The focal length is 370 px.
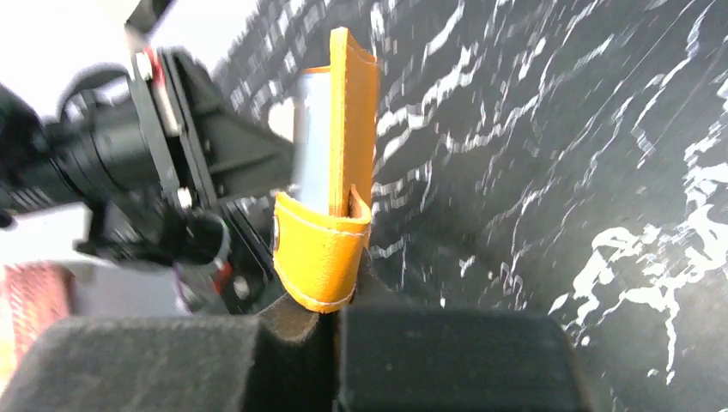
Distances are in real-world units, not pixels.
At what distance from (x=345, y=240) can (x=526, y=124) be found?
25.5 centimetres

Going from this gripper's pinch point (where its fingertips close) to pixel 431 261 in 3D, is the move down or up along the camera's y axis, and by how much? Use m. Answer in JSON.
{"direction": "down", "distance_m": 0.024}

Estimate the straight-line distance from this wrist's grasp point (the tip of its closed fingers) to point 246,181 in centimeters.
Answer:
12.7

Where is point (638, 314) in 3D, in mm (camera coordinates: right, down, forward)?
(165, 63, 223)

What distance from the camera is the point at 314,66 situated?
444 millimetres

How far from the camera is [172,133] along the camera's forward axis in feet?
0.73

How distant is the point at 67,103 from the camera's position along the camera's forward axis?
228 mm

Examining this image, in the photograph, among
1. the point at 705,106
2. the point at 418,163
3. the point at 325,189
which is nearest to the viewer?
the point at 325,189

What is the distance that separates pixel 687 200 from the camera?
222 mm

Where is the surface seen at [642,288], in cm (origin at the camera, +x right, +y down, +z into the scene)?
(16.9, 4.8, 22.5)

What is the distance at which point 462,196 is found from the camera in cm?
30.2

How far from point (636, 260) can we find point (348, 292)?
224mm

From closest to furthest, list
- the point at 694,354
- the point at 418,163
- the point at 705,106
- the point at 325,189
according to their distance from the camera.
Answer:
the point at 325,189 → the point at 694,354 → the point at 705,106 → the point at 418,163

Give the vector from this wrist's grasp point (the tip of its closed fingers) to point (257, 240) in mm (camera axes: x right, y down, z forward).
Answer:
(-116, 18, 278)

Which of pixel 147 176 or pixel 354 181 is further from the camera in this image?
pixel 147 176

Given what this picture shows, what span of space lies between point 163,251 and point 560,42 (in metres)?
0.39

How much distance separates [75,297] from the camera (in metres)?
0.67

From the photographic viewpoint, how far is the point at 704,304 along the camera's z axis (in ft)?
0.68

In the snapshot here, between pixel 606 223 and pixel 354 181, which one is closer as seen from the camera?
pixel 354 181

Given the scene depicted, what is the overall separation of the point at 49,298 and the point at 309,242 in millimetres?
765

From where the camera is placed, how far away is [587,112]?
0.868 ft

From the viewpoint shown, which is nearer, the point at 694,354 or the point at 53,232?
the point at 694,354

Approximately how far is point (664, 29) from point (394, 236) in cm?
24.3

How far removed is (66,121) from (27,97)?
419 millimetres

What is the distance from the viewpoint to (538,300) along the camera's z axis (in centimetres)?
25.4

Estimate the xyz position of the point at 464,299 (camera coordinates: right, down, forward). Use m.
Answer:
(0.076, 0.068, 0.282)

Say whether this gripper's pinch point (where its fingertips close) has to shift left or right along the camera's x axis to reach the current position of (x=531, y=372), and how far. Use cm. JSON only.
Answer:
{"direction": "right", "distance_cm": 2.1}
